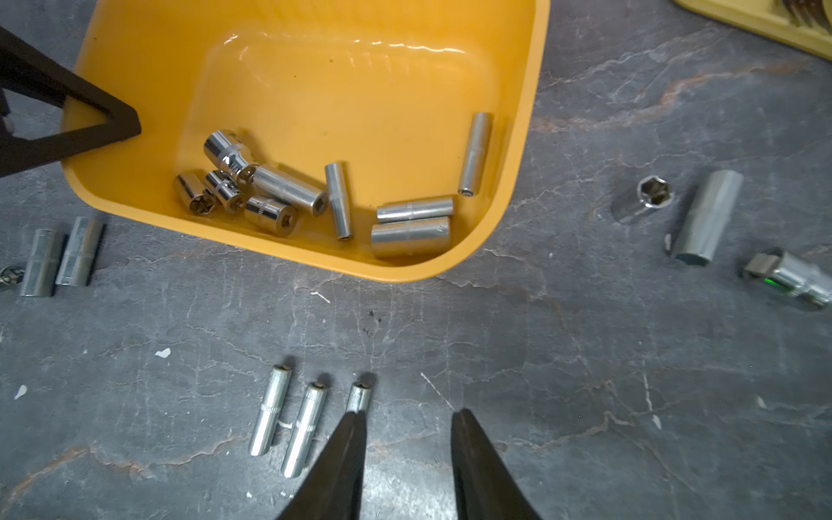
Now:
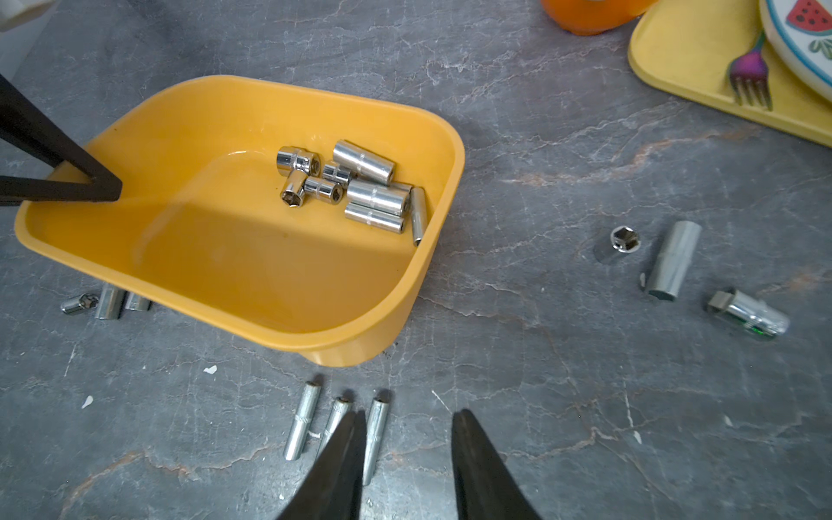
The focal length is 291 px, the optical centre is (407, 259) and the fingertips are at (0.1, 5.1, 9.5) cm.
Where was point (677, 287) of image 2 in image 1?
[712, 250]
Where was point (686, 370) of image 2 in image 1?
[715, 345]
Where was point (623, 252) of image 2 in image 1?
[651, 208]
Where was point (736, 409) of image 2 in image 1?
[770, 389]
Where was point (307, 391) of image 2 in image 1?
[275, 376]
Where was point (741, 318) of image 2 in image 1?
[787, 285]
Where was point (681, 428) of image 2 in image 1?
[707, 411]
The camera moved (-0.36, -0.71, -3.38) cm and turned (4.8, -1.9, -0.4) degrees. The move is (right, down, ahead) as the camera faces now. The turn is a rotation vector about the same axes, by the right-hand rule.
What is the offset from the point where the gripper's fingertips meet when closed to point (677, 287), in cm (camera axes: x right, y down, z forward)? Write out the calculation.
In image 1: (712, 250)
Lens distortion: small
With the camera's turn undone = (712, 250) rotated by (-4.8, 1.9, 0.4) degrees = (733, 277)
Shift in x = 733 - 677 = 56 px
Pixels from centre = 733 - 407 = 326 px
Depth = (focal length × move right - pixels from centre × move ahead) / shift = (291 × (-0.36) - 326 × (-3.38)) / 56 = (-104.76 - (-1101.88)) / 56 = 997.12 / 56 = 17.8 cm
Right of the camera = (x - centre x) × depth / focal length = (677 - 407) × 17.8 / 291 = 16.5 cm
Down from the camera = (y - centre y) × depth / focal length = (287 - 259) × 17.8 / 291 = 1.7 cm
From the fingertips = (right, down, depth) - fingertips = (16.5, 1.7, 17.8) - (0.1, 5.1, 9.5) = (16.4, -3.4, 8.3) cm
Is that point where the fingertips would close? no
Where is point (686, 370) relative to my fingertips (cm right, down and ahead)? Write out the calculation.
In image 1: (715, 345)
Lens distortion: small
With the camera's turn undone = (715, 345) rotated by (-4.8, 1.9, 0.4) degrees = (745, 378)
Shift in x = 745 - 686 = 59 px
Pixels from centre = 745 - 407 = 338 px
Depth = (focal length × move right - pixels from centre × move ahead) / shift = (291 × (-0.36) - 338 × (-3.38)) / 59 = (-104.76 - (-1142.44)) / 59 = 1037.68 / 59 = 17.6 cm
Right of the camera ≈ 17.0 cm
Down from the camera ≈ 6.3 cm
From the fingertips = (right, down, depth) - fingertips = (17.0, 6.3, 17.6) - (0.1, 5.1, 9.5) = (16.9, 1.2, 8.1) cm
Is that point where the fingertips would close? no
